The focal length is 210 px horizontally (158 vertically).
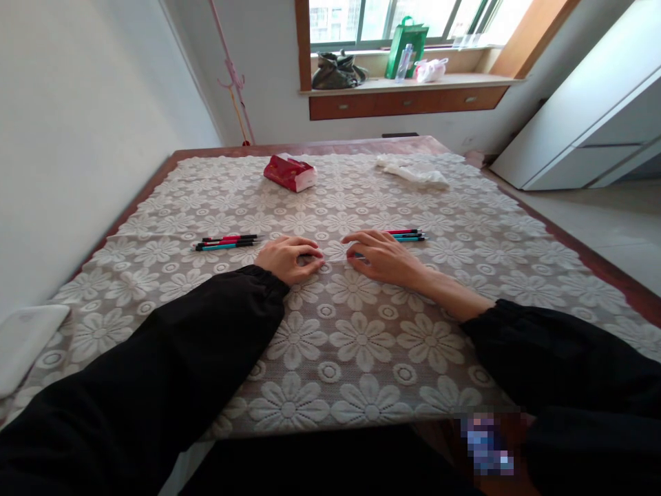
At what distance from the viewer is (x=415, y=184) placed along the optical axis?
0.60 meters

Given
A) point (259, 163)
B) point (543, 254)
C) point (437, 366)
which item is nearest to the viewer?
point (437, 366)

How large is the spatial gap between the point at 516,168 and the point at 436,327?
6.853 ft

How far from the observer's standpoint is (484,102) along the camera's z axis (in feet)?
5.04

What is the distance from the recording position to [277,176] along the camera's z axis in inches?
21.56

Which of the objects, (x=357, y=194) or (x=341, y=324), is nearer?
(x=341, y=324)

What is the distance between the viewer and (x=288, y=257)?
1.084 feet

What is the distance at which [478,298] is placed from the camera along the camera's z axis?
0.31 metres

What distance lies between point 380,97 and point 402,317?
6.288 ft

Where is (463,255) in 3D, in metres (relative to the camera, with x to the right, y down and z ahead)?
(0.249, 0.017, 0.429)

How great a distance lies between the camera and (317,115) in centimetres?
151.3

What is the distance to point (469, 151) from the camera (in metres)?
1.96

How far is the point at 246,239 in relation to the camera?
0.43m

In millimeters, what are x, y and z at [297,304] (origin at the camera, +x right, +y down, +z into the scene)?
(-55, 121, 342)

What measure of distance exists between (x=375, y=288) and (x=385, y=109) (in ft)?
6.18

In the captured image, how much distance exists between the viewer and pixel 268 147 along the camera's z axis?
2.536 ft

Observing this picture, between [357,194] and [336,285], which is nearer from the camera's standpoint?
[336,285]

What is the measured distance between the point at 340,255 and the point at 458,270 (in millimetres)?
213

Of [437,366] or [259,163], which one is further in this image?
[259,163]

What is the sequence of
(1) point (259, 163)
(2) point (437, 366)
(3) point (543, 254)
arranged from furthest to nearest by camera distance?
(1) point (259, 163) > (3) point (543, 254) > (2) point (437, 366)

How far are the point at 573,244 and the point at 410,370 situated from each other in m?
0.46

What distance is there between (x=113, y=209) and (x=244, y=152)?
0.48 metres

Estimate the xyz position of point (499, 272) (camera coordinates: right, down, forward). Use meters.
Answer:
(0.294, 0.057, 0.404)
